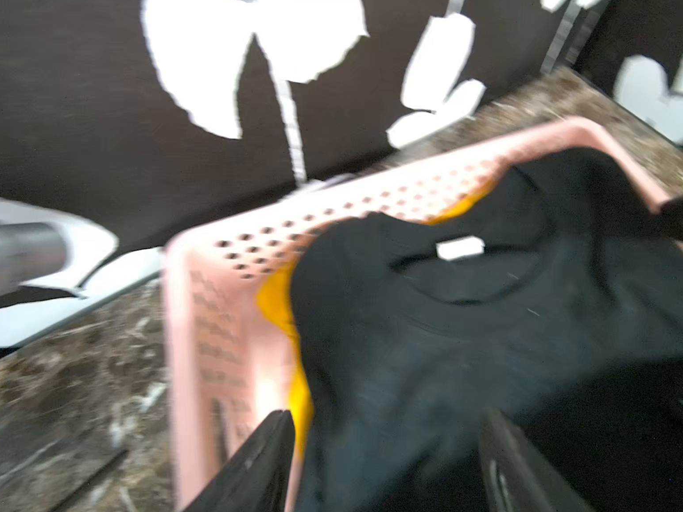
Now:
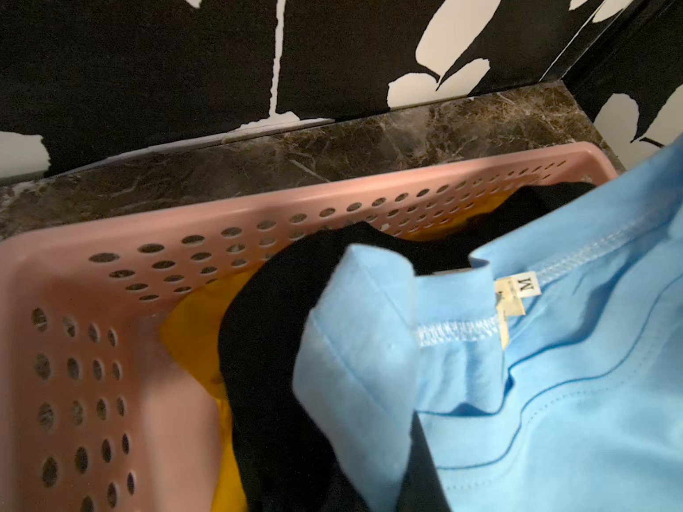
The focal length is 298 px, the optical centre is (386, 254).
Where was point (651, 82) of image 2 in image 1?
[663, 34]
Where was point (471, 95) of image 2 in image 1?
[471, 115]
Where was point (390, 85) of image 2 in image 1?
[388, 131]
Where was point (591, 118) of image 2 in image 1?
[606, 91]
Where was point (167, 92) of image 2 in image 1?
[227, 195]
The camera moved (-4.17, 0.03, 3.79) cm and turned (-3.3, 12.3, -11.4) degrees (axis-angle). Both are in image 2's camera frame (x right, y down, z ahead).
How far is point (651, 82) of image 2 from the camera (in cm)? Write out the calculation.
Match in image 1: (663, 34)
Lens distortion: small, but non-square pixels can throw off triangulation
Depth by eye ≈ 39.6 cm
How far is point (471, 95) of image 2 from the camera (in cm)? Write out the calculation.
Match in image 1: (471, 115)
Lens distortion: small, but non-square pixels can throw off triangulation
Depth by eye ≈ 35.3 cm
